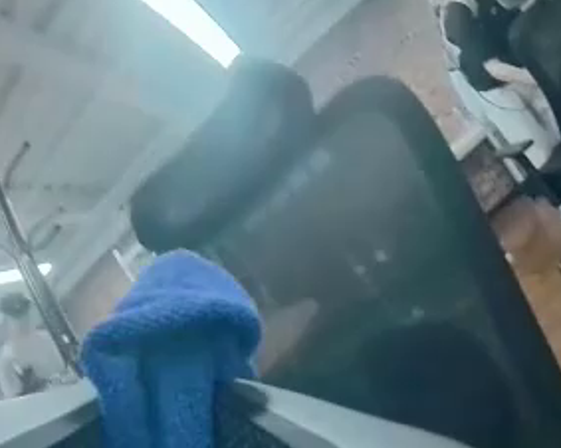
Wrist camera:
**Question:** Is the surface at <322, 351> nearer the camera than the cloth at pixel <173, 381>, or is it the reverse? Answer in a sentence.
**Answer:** From the camera's viewpoint, the closer of the surface at <322, 351> and the cloth at pixel <173, 381> is the cloth at pixel <173, 381>.

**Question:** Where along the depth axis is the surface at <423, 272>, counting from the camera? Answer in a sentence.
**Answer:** Looking through the camera, the surface at <423, 272> is about 31 centimeters away.

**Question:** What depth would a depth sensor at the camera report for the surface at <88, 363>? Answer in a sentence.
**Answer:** Along the camera's viewing axis, the surface at <88, 363> is 7 centimeters out.

